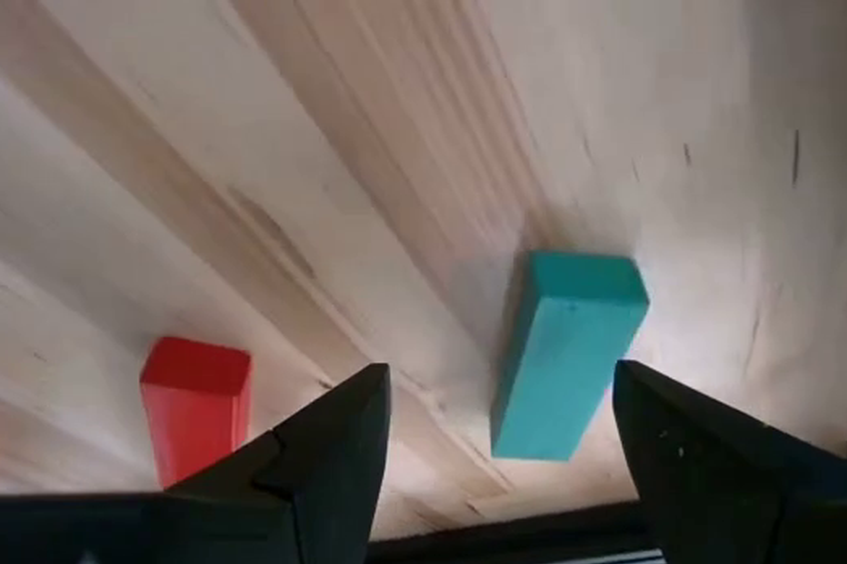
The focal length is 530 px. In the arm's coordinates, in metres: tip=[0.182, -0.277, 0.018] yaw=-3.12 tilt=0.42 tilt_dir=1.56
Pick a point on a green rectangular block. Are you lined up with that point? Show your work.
Green rectangular block: at (567, 352)
Spot straight below the gripper: (503, 297)
Offset right in the picture ≈ 0.014 m
Offset up in the picture ≈ -0.004 m
Picture right, in the arm's axes = (cos(yaw), sin(yaw)) = (cos(-3.12), sin(-3.12)) = (-1.000, -0.022)
Picture up, in the arm's axes = (-sin(yaw), cos(yaw)) = (0.022, -1.000)
Move = offset right * picture right + offset up * picture up = 0.014 * (-1.000, -0.022) + (-0.004) * (0.022, -1.000) = (-0.014, 0.004) m
Target = tip + move = (0.182, -0.277) + (-0.014, 0.004) = (0.168, -0.273) m
Distance to move = sqrt((-0.014)^2 + 0.004^2) = 0.015 m
Lined up (within 0.02 m)? 0.015 < 0.02, so yes
